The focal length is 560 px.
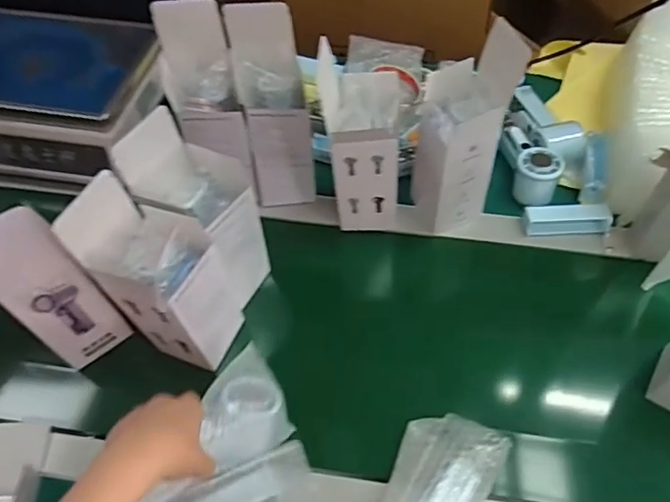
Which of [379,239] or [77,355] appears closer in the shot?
[77,355]

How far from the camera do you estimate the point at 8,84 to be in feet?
2.497

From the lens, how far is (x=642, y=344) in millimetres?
718

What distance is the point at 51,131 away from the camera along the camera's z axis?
0.741 m

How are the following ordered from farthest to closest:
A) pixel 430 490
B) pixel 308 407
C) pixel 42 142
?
pixel 308 407 > pixel 42 142 > pixel 430 490

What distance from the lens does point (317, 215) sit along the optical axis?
0.775 m

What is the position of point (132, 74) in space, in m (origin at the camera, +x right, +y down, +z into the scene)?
(-0.258, -0.226, 0.726)

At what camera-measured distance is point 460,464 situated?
49.8 centimetres

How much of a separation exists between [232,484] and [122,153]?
31.5 cm

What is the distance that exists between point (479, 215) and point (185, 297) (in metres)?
0.378

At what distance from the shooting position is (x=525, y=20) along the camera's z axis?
164.5cm

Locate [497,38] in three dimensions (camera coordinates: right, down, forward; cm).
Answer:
(16.6, -21.7, 56.0)

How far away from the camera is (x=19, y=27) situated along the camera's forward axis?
0.809m

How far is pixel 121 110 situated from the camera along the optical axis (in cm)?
71.9

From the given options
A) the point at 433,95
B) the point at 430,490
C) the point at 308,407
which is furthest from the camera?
the point at 308,407

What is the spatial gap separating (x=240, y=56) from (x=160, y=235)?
0.775 feet

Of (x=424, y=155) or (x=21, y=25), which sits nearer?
(x=424, y=155)

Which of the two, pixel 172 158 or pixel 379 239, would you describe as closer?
pixel 172 158

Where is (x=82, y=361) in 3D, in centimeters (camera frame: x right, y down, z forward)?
(-28.0, 12.3, 63.7)

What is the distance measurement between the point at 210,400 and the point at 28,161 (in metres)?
0.454

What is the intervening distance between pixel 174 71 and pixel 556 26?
136.0 cm

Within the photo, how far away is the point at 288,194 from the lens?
73.1 cm

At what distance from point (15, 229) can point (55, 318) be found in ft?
0.434
